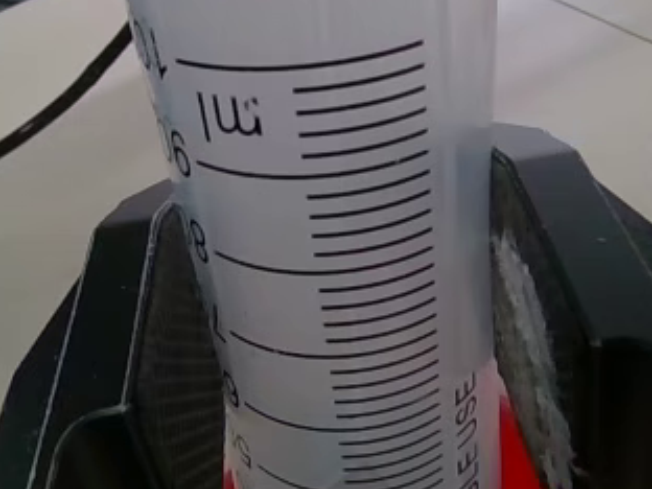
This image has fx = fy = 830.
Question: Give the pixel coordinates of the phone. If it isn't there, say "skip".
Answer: skip

Question: Can you tell how far point [350, 151] is from the camera? Use cm. Just the number.
Answer: 7.0

Question: Point to the syringe barrel, then give the depth in cm. If it isn't there, say "skip".
Answer: [314, 82], 6.7 centimeters

